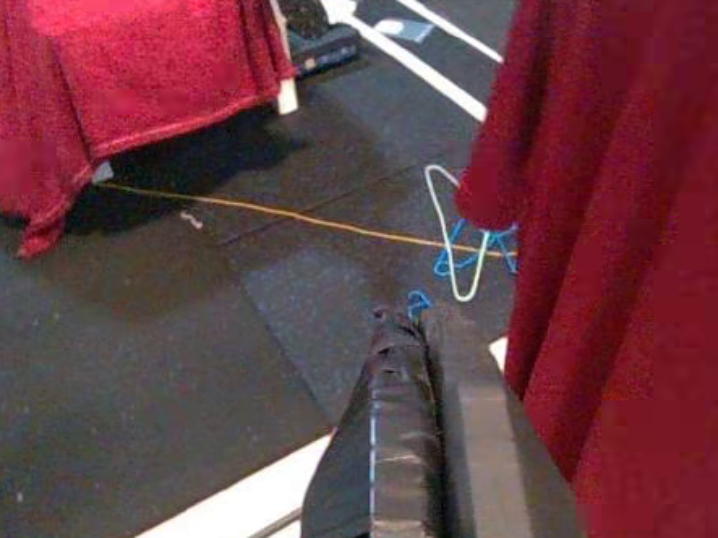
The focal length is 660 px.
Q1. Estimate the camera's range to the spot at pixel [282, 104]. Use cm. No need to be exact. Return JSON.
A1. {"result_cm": 145}

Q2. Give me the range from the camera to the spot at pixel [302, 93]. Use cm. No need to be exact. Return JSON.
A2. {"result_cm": 150}

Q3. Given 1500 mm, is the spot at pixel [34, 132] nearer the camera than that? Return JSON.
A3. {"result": true}

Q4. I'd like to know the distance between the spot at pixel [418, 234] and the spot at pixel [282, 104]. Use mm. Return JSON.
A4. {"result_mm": 473}

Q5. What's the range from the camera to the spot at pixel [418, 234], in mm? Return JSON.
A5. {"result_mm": 1216}

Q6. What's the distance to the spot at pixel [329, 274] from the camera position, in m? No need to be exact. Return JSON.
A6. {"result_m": 1.16}

